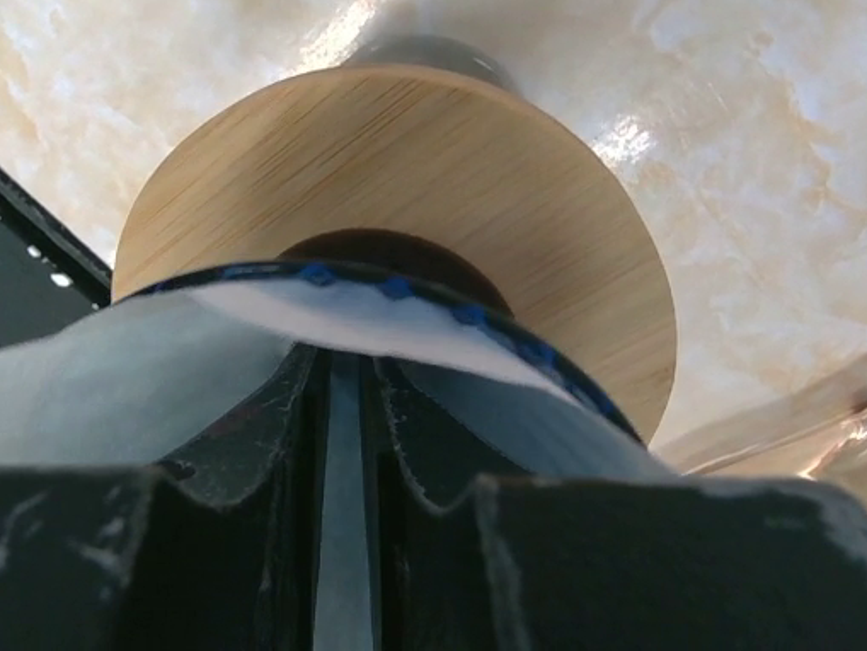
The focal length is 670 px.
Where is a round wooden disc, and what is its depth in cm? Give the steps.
Pixel: (423, 152)
Opposite edges: (169, 155), (668, 287)
Span in the image = sqrt((668 - 169)^2 + (287 - 155)^2) = 516 px
True span ≈ 9.9 cm
Distance from the camera = focal length * true span / span in the image = 670 * 9.9 / 516 = 12.9 cm
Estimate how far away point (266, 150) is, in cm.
12.7
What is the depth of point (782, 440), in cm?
29.4
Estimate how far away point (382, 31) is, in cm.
25.1
